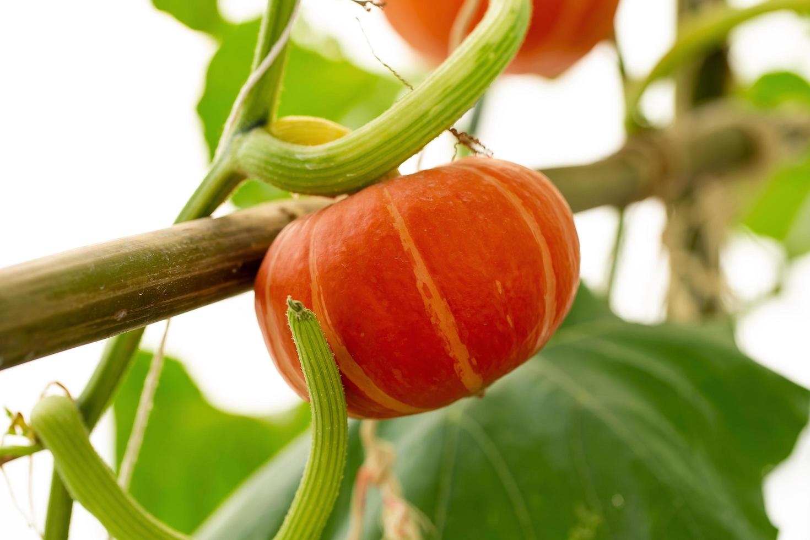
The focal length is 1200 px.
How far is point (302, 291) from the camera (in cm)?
46.5
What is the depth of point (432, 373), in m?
0.46
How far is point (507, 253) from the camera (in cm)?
45.6
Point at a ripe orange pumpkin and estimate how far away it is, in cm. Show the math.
Pixel: (425, 283)
Edge pixels: (265, 334), (576, 235)
Size in pixels = √((576 − 265)² + (334 − 235)²) = 326 px
Real size ≈ 12.5 cm
Distance from the camera = focal length × real size ÷ size in pixels = 1200 × 12.5 ÷ 326 = 46.0 cm
